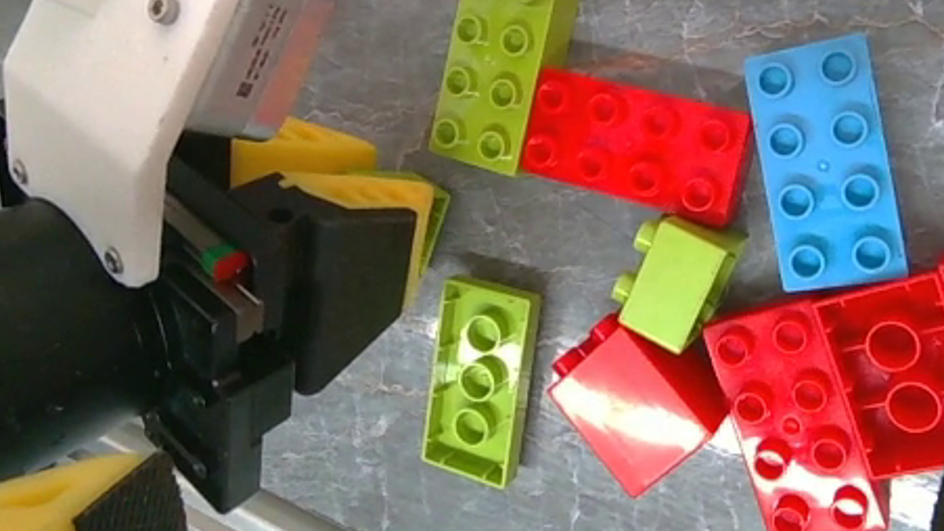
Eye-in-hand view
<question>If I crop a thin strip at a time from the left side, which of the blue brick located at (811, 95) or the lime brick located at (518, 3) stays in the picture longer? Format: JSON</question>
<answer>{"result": "the blue brick"}</answer>
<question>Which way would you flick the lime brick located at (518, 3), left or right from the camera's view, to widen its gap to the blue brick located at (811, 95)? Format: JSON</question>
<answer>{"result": "left"}</answer>
